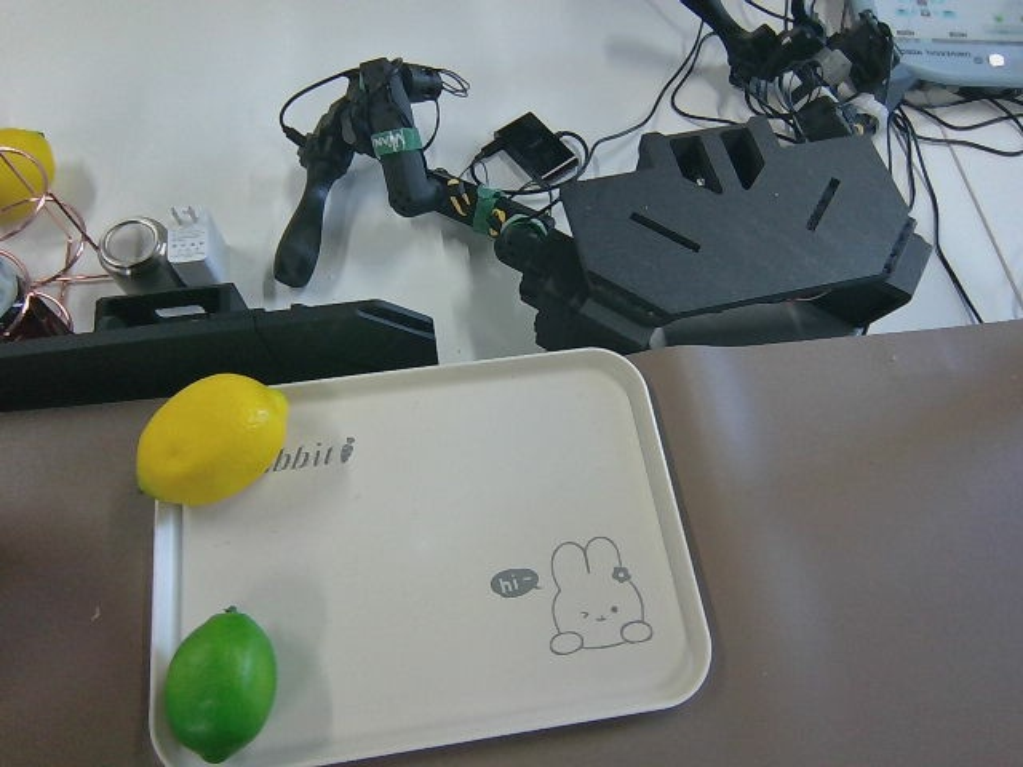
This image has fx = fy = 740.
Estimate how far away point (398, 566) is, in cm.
44.0
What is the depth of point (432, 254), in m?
0.653
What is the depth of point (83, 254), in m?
0.634
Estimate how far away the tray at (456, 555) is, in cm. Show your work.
True size ≈ 30.7 cm
Edges: (154, 593), (680, 527)
Apparent size = √((680 - 154)² + (593 - 527)²) = 530 px
Distance from the camera = focal length · true size / apparent size = 740 · 30.7 / 530 = 42.9 cm
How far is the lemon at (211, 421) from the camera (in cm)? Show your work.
True size ≈ 7.2 cm
Edges: (211, 376), (211, 502)
Apparent size = 502 - 376 = 126 px
Distance from the camera = focal length · true size / apparent size = 740 · 7.2 / 126 = 42.3 cm
